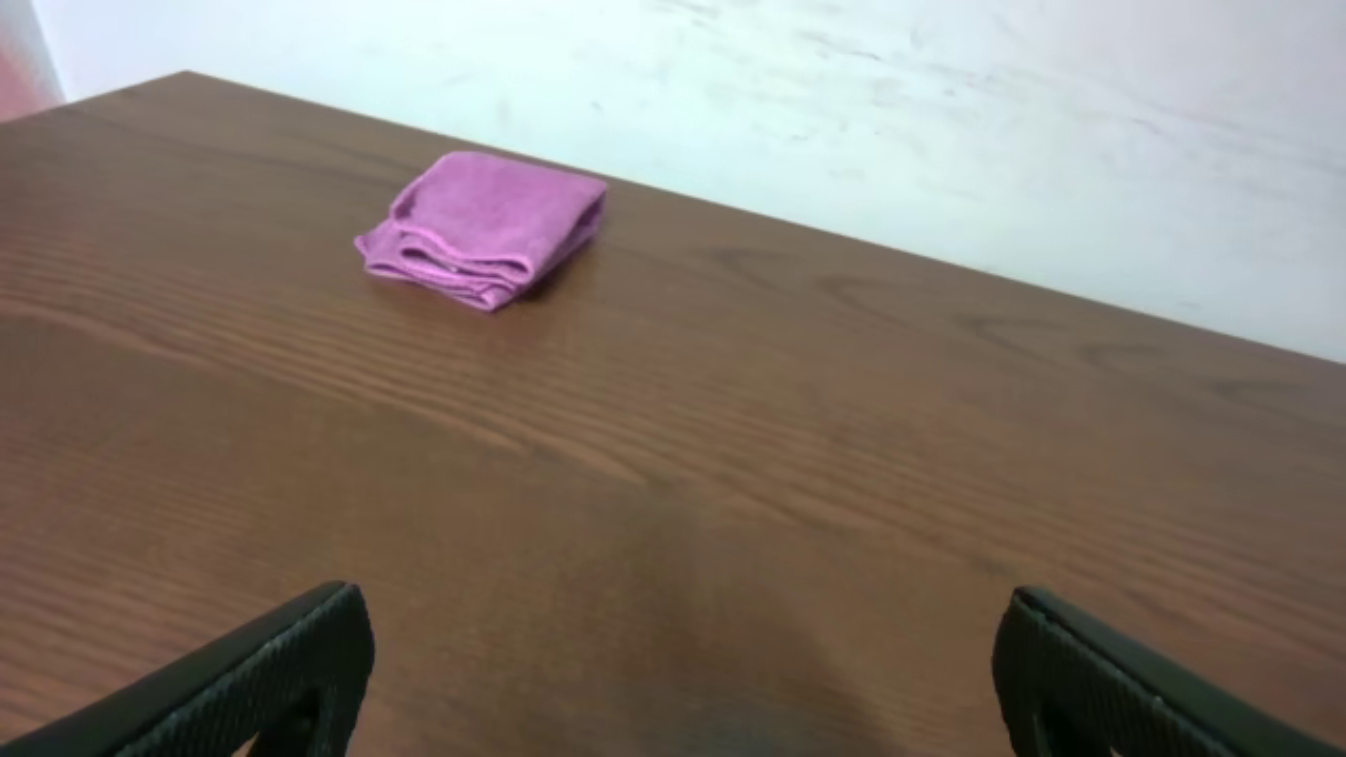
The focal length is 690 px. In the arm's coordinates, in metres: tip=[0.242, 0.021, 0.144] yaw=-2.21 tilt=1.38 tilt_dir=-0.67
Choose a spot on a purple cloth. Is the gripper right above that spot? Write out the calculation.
Purple cloth: pixel (493, 217)
Going straight down, the gripper lands: below the image
Offset right in the image ≈ -0.101 m
Offset up in the image ≈ 0.359 m
Image right, in the arm's axes = (cos(yaw), sin(yaw)) = (cos(-2.21), sin(-2.21)) = (-0.597, -0.803)
Image up, in the arm's axes = (-sin(yaw), cos(yaw)) = (0.803, -0.597)
Move = offset right * image right + offset up * image up = -0.101 * (-0.597, -0.803) + 0.359 * (0.803, -0.597) = (0.349, -0.133) m
New position = tip + move = (0.242, 0.021) + (0.349, -0.133) = (0.591, -0.112) m
Distance to move = sqrt(0.349^2 + (-0.133)^2) = 0.373 m
Lined up (within 0.02 m)? 0.373 >= 0.02, so no
